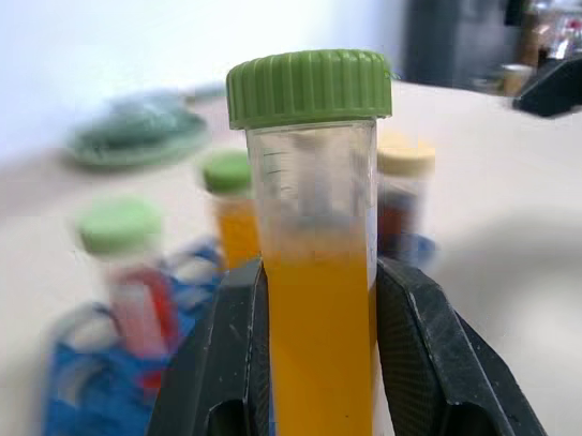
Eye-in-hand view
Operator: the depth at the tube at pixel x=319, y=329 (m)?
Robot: 0.085 m.
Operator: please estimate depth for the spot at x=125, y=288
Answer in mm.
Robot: 186 mm.
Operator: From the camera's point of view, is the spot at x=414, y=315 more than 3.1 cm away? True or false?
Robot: True.
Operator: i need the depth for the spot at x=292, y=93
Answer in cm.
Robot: 7.3 cm.
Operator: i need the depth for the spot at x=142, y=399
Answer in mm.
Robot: 185 mm.
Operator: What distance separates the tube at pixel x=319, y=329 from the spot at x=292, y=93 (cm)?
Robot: 4.6 cm.
